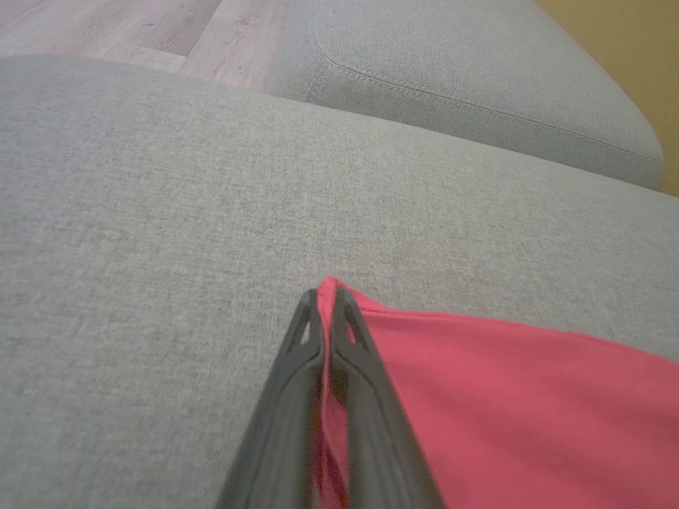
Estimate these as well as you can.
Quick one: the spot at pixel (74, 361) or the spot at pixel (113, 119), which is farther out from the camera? The spot at pixel (113, 119)
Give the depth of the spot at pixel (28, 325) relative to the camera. Around 0.106 metres
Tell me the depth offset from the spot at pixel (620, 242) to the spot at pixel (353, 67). Around 0.171 metres
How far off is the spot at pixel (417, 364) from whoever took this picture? Around 0.118 metres
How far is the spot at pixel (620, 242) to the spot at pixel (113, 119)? Around 0.308 metres
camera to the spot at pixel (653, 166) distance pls Around 0.491 metres
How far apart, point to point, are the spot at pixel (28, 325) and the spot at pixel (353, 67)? Around 0.384 metres
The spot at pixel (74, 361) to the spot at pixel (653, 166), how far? Around 0.672 metres
